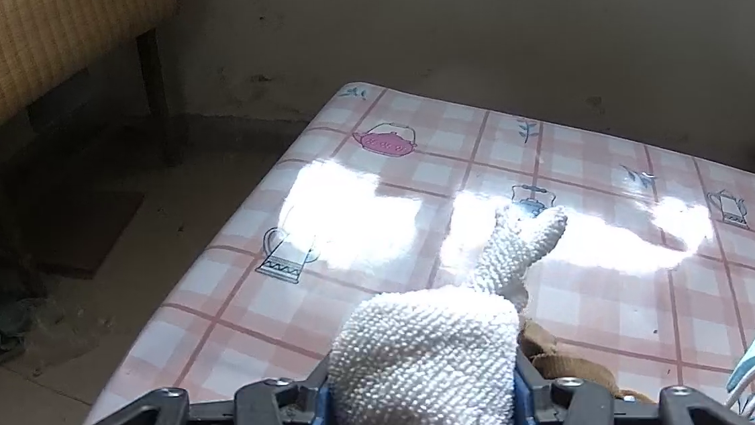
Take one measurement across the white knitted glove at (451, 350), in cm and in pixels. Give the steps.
Real span ≈ 4.1 cm
Edges: (342, 327), (515, 364)
Span in the image = sqrt((515 - 342)^2 + (364 - 327)^2) = 177 px
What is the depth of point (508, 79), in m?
1.079
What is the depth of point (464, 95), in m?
1.118
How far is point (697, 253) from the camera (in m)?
0.413
